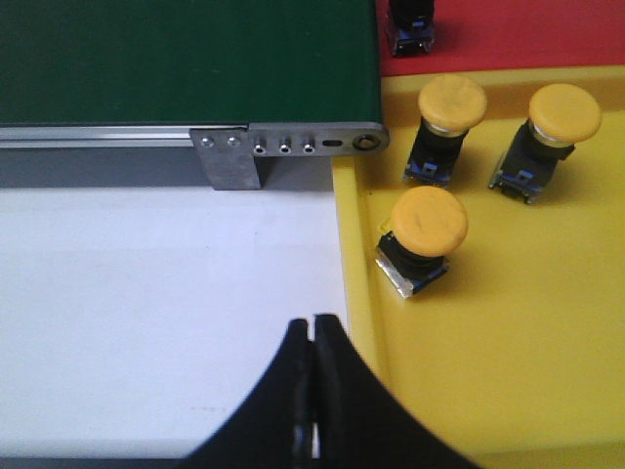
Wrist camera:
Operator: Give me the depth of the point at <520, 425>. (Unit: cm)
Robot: The estimated depth of the point at <520, 425> from the camera is 26.6 centimetres.
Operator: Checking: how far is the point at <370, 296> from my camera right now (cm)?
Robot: As far as I can tell, the point at <370, 296> is 27.2 centimetres from the camera.
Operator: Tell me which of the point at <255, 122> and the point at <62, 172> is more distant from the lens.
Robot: Looking at the point at <255, 122> and the point at <62, 172>, the one further back is the point at <62, 172>.
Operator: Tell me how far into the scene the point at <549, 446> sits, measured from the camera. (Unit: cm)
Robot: Along the camera's viewing axis, the point at <549, 446> is 26.1 centimetres out.
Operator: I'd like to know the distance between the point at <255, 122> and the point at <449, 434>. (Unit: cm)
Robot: The straight-line distance between the point at <255, 122> and the point at <449, 434> is 20.3 centimetres.
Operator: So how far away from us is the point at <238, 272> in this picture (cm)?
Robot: Seen from the camera, the point at <238, 272> lies at a depth of 31.0 centimetres.
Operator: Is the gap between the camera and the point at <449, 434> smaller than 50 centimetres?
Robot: yes
